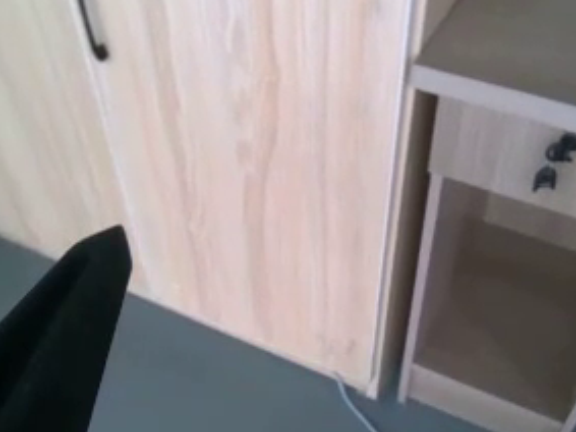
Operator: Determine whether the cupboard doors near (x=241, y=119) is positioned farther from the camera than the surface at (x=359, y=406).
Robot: no
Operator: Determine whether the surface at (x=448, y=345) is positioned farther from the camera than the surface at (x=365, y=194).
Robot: yes
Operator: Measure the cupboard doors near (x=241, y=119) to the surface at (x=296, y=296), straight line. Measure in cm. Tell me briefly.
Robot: Close to 31.1 centimeters.
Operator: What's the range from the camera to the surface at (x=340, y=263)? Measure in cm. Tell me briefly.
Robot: Roughly 94.1 centimeters.
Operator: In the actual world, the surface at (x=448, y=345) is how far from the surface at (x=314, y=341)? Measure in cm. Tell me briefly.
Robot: Estimated: 23.0 centimeters.
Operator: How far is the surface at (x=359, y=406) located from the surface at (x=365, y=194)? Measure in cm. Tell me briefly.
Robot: Around 47.6 centimeters, point to point.
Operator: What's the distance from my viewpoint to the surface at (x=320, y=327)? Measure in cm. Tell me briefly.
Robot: 105.2 centimeters from the camera.
